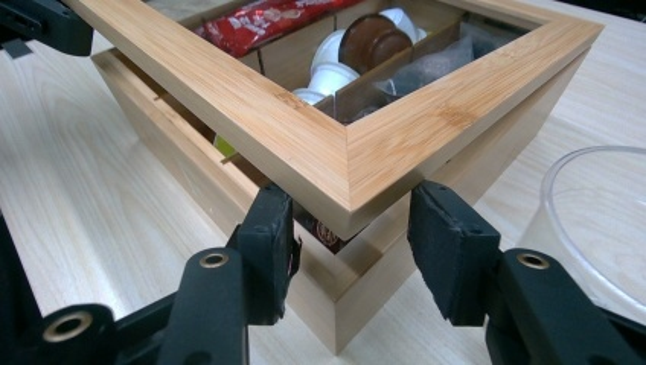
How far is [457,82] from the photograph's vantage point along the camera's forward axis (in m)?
0.131

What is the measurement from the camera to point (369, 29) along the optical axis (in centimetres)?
21.9

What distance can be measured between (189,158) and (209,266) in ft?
0.348

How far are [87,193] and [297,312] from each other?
0.589 ft

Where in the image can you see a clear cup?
(602, 228)

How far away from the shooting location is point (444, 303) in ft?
0.253

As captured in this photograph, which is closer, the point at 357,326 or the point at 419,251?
the point at 419,251

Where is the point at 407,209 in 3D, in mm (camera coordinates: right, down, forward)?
(30, 10, 116)

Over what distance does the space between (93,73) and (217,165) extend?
295 millimetres

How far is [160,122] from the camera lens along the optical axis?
172mm

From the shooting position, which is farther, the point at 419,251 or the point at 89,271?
the point at 89,271

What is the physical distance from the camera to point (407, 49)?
209 millimetres

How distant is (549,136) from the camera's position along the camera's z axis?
26.3cm

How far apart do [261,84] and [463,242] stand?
0.272ft

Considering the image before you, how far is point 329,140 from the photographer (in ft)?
0.303

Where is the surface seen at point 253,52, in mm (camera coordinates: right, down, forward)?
(-44, -83, 211)

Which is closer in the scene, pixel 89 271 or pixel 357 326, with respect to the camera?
pixel 357 326

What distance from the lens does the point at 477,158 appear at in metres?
0.150
